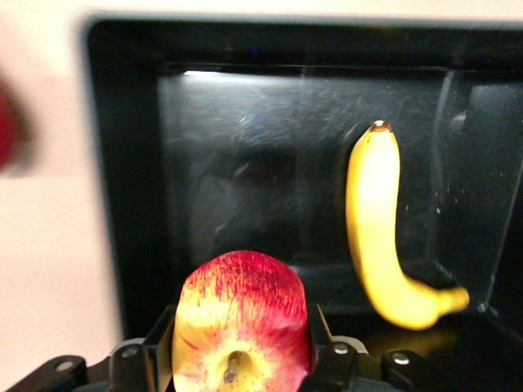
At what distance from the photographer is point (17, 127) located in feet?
0.81

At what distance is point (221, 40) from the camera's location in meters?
0.18

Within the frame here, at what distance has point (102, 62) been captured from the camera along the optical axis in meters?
0.16

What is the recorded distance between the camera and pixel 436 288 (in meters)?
0.30

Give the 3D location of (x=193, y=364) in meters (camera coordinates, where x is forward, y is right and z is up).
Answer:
(0.126, -0.028, -0.066)

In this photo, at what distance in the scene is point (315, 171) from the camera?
267 millimetres

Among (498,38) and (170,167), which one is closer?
(498,38)

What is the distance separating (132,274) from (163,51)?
0.15m

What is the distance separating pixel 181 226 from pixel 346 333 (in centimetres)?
17.3

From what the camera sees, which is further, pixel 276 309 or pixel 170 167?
pixel 170 167

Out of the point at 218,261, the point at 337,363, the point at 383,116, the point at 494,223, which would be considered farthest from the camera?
the point at 494,223

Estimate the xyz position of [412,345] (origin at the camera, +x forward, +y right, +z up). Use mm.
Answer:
(265, 126, -124)

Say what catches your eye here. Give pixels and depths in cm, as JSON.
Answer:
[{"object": "black box", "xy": [269, 163], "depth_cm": 26.4}, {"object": "small red-yellow apple", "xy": [242, 309], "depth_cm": 13.0}, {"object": "yellow banana", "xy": [376, 228], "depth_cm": 24.1}]

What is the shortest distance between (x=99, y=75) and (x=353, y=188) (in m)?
0.18

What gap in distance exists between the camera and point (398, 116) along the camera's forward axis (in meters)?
0.25

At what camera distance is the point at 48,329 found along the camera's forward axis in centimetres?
30.9

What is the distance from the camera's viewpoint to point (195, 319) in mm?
129

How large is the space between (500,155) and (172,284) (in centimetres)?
30.4
